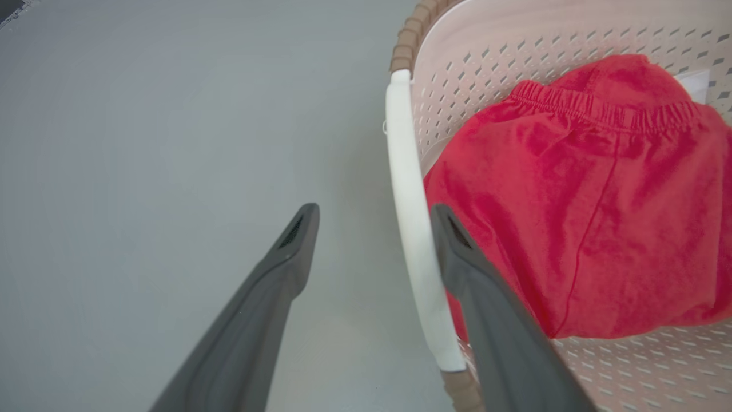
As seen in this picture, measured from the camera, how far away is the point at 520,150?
16.2 cm

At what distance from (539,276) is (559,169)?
6.4cm

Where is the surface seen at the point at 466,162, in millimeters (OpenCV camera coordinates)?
(60, -20, 165)

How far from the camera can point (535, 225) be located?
0.157 metres

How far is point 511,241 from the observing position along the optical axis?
157mm

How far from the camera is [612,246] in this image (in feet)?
0.489

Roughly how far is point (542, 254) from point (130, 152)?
34.9cm

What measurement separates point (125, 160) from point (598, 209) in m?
0.379

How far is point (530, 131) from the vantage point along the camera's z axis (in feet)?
0.537

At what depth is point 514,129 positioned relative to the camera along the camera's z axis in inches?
6.44

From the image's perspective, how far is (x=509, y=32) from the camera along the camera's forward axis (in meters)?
0.155

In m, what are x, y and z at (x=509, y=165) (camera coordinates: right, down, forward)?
(0.083, -0.018, 0.160)

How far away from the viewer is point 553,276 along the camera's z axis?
0.152 m

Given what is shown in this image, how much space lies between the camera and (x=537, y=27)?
0.154m

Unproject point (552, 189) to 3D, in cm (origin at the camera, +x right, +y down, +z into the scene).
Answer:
(10.9, -0.3, 16.1)
